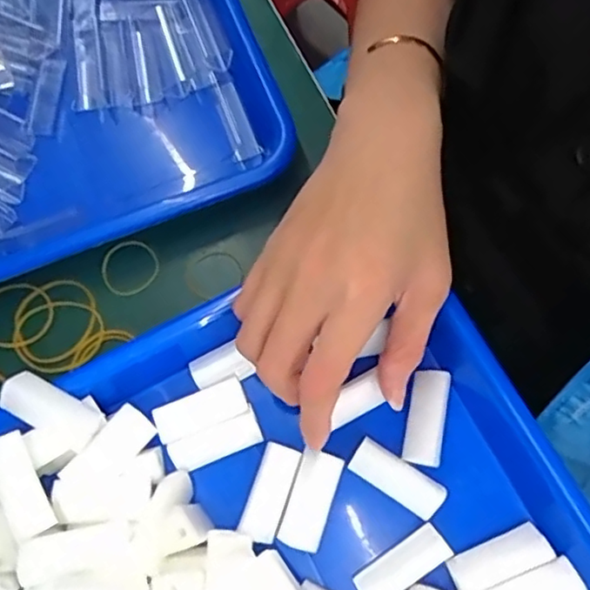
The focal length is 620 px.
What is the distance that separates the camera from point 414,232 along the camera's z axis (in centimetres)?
27.2

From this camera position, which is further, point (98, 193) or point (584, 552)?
point (98, 193)

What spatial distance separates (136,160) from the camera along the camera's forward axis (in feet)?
1.24

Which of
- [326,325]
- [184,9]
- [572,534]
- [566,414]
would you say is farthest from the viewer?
[184,9]

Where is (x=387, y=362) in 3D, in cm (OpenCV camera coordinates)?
(4.4, 3.2, 29.6)

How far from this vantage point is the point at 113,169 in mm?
373

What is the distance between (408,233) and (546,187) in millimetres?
65

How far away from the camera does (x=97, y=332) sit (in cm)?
34.4

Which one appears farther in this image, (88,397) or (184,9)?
(184,9)

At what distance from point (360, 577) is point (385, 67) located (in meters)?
0.25

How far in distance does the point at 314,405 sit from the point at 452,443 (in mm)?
81

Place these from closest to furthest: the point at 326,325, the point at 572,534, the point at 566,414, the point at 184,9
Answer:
the point at 326,325 < the point at 572,534 < the point at 566,414 < the point at 184,9

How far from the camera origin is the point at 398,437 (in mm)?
309

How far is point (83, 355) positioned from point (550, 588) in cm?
25.9

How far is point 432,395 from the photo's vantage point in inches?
12.09

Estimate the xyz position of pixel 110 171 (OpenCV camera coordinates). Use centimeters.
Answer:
(-11.1, -7.4, 37.2)

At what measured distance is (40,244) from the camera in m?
0.33

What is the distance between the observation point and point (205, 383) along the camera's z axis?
313mm

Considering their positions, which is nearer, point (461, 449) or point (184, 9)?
point (461, 449)

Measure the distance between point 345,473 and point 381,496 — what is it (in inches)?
0.80

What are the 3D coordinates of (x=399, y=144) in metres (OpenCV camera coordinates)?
(0.048, -0.068, 0.282)

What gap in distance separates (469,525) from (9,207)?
0.30 meters

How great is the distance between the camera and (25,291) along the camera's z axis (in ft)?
1.18
